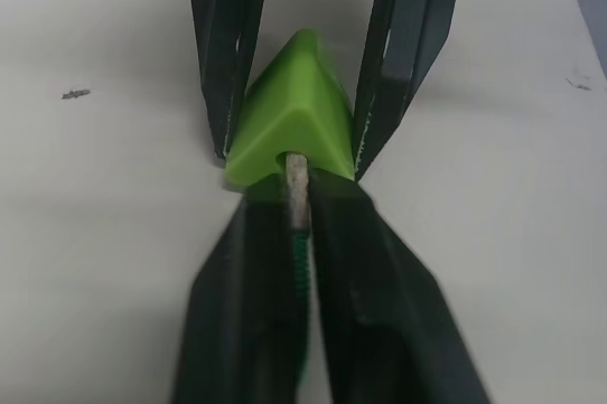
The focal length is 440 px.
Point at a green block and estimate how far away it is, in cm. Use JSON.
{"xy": [296, 112], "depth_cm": 9.6}
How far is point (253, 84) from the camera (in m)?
0.12
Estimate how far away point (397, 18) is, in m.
0.10
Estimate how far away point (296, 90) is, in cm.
9.9
